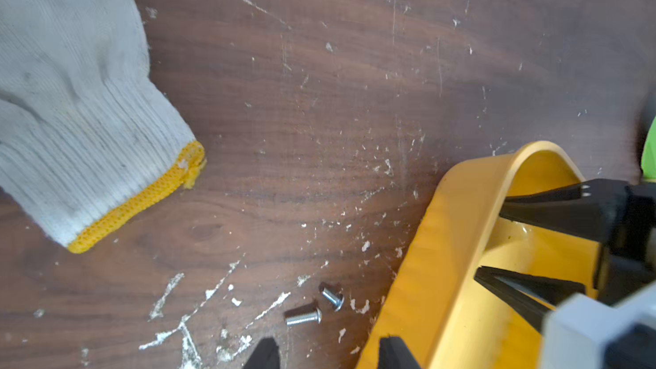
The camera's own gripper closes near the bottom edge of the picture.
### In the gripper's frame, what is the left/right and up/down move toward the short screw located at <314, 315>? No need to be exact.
left: 1 cm, then down: 7 cm

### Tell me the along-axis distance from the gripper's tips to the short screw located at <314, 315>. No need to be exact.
approximately 7 cm

